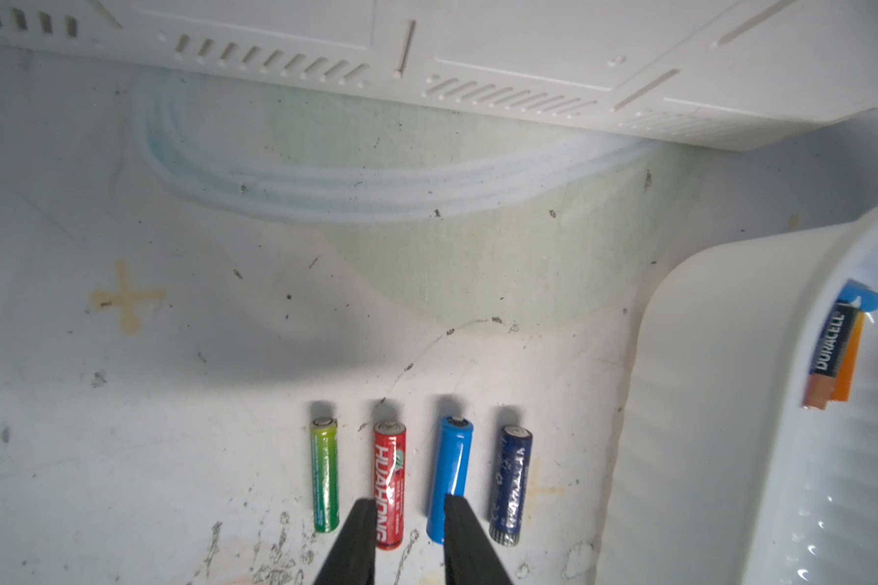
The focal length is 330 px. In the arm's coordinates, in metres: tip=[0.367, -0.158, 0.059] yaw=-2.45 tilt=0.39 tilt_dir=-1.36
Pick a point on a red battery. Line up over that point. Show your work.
Red battery: at (388, 430)
Spot straight below the gripper: (394, 437)
Error right in the picture: about -0.002 m
Error up in the picture: about 0.001 m
Picture right, in the arm's axes = (cos(yaw), sin(yaw)) = (cos(-2.45), sin(-2.45)) = (-0.770, -0.638)
Picture up, in the arm's axes = (-sin(yaw), cos(yaw)) = (0.638, -0.770)
Move = error right * picture right + error up * picture up = -0.002 * (-0.770, -0.638) + 0.001 * (0.638, -0.770) = (0.002, 0.001) m
Target = tip + move = (0.367, -0.158) + (0.002, 0.001) = (0.369, -0.157) m
Distance to move = sqrt(0.002^2 + 0.001^2) = 0.002 m
Lined up before moving (within 0.02 m)? 0.002 < 0.02, so yes
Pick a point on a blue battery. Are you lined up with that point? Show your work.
Blue battery: at (454, 425)
Spot straight below the gripper: (394, 437)
Error right in the picture: about 0.025 m
Error up in the picture: about 0.001 m
Picture right, in the arm's axes = (cos(yaw), sin(yaw)) = (cos(-2.45), sin(-2.45)) = (-0.770, -0.638)
Picture up, in the arm's axes = (-sin(yaw), cos(yaw)) = (0.638, -0.770)
Move = error right * picture right + error up * picture up = 0.025 * (-0.770, -0.638) + 0.001 * (0.638, -0.770) = (-0.019, -0.017) m
Target = tip + move = (0.367, -0.158) + (-0.019, -0.017) = (0.348, -0.175) m
Distance to move = sqrt((-0.019)^2 + (-0.017)^2) = 0.025 m
Lined up (within 0.02 m)? 0.025 >= 0.02, so no
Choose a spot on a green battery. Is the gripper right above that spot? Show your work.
Green battery: at (323, 427)
Spot straight below the gripper: (394, 437)
Error right in the picture: about -0.027 m
Error up in the picture: about 0.004 m
Picture right, in the arm's axes = (cos(yaw), sin(yaw)) = (cos(-2.45), sin(-2.45)) = (-0.770, -0.638)
Picture up, in the arm's axes = (-sin(yaw), cos(yaw)) = (0.638, -0.770)
Move = error right * picture right + error up * picture up = -0.027 * (-0.770, -0.638) + 0.004 * (0.638, -0.770) = (0.023, 0.014) m
Target = tip + move = (0.367, -0.158) + (0.023, 0.014) = (0.390, -0.144) m
Distance to move = sqrt(0.023^2 + 0.014^2) = 0.027 m
Lined up (within 0.02 m)? 0.027 >= 0.02, so no
